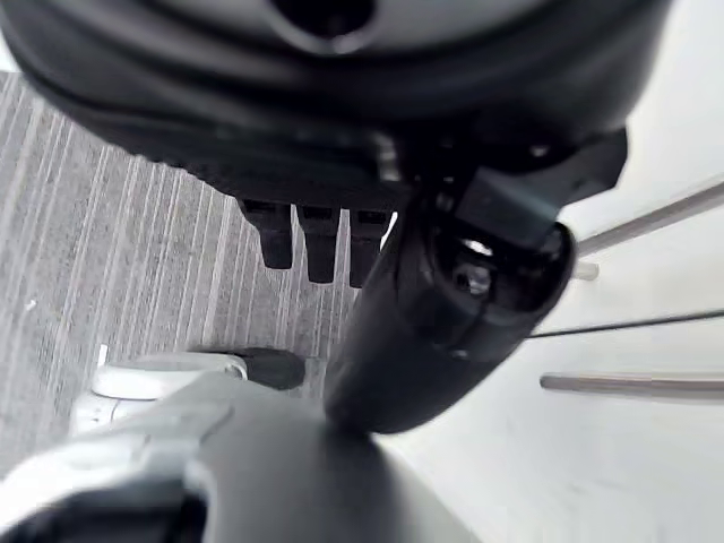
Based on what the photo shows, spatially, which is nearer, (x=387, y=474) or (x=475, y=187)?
(x=475, y=187)

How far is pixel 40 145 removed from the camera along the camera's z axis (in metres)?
0.54

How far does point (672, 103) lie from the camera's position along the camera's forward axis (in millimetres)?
217

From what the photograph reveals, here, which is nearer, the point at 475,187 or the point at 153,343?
the point at 475,187

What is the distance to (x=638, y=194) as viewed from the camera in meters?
0.23

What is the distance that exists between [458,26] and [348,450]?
87 millimetres

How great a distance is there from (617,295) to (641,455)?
95 millimetres

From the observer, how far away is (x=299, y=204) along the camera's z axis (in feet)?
0.27

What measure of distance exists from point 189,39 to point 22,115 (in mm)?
780

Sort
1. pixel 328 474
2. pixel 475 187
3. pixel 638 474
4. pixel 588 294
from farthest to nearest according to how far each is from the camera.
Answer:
1. pixel 588 294
2. pixel 638 474
3. pixel 328 474
4. pixel 475 187

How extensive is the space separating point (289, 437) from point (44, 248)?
0.67 metres

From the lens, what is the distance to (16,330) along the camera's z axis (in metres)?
0.50

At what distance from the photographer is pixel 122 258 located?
55.2cm

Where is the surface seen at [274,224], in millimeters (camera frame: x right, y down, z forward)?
(-36, -21, 120)

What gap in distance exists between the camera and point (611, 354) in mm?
209

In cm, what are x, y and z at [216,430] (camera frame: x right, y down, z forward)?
(-3.7, 3.3, 7.8)

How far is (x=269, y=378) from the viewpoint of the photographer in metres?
0.58

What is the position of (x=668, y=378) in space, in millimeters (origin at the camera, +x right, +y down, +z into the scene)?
(149, 48, 175)

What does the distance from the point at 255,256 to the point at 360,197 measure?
579 millimetres

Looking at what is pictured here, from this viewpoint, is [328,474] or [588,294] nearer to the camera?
[328,474]

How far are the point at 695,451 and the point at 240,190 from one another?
0.21 meters

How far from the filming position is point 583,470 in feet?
0.66

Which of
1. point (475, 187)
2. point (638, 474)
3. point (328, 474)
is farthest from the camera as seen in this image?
point (638, 474)
